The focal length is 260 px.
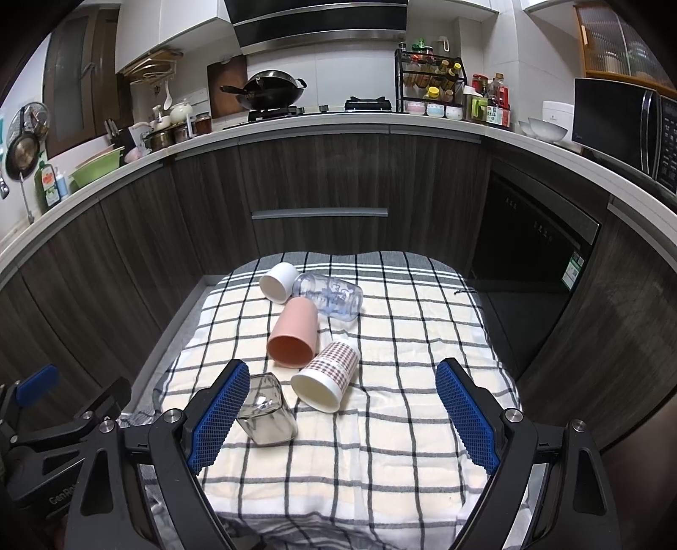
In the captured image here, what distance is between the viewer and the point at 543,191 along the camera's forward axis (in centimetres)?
51.3

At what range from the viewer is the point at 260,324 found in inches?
19.09

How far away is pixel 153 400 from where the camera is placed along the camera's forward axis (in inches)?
12.53

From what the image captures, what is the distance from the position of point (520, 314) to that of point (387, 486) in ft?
2.254

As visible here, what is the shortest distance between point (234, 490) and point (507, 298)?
918 millimetres

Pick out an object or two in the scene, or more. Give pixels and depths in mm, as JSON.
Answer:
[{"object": "checked cloth", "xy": [423, 347], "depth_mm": 425}, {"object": "white cup", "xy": [279, 283], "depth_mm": 494}, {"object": "pink cup", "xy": [294, 332], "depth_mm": 372}, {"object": "plaid cup", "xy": [331, 371], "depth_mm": 325}]

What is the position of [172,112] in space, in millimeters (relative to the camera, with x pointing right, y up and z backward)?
(-1056, 1099, -1059)

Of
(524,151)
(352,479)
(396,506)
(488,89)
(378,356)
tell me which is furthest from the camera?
(488,89)

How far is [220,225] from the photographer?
114.2cm

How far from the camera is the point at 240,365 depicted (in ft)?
0.330

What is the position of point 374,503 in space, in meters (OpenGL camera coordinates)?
(0.037, -0.256, -0.233)

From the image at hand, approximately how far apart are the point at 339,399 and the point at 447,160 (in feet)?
3.113

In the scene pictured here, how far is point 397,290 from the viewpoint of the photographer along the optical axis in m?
0.550

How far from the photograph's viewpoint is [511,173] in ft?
2.206

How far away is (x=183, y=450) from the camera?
0.057m

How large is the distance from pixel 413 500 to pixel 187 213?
1387 millimetres

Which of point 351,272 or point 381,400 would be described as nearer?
point 381,400

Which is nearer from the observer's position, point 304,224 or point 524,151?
point 524,151
